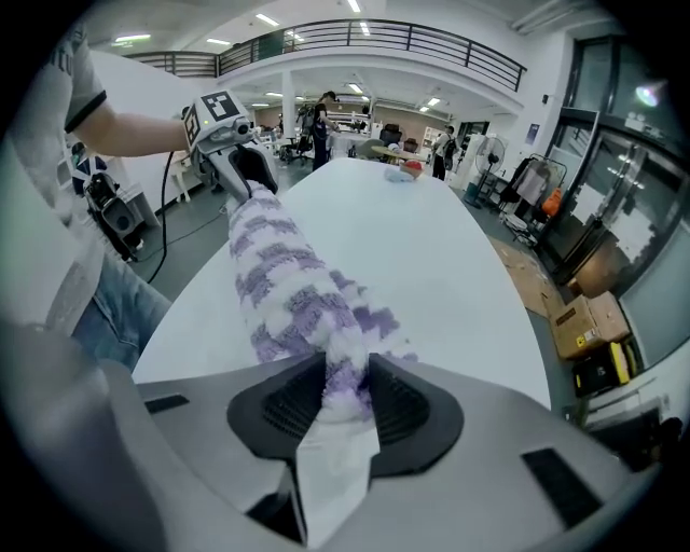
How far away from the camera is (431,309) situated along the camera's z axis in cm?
21.5

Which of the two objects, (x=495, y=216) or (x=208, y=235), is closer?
(x=208, y=235)

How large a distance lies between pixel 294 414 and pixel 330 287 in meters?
0.089

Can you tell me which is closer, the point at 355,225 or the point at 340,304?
the point at 340,304

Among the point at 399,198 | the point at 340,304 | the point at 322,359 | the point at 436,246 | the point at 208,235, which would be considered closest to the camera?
the point at 322,359

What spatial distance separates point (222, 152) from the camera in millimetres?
178

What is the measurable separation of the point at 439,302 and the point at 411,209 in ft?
0.997

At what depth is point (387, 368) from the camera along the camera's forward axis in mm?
86

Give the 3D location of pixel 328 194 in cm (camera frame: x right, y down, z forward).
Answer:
(-5.4, -22.6, 43.6)

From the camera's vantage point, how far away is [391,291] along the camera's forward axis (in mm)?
229

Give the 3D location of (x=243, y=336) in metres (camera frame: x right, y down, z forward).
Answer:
(-0.125, 0.076, 0.170)

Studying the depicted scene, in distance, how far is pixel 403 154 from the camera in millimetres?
1576

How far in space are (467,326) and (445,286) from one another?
0.240 ft

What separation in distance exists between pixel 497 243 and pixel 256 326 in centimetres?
305.7

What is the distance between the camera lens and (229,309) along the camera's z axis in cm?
19.0

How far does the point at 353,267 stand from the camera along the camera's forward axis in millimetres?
251

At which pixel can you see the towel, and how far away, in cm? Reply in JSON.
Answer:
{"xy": [286, 281], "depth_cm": 12.6}

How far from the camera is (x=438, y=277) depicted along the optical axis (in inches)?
10.15
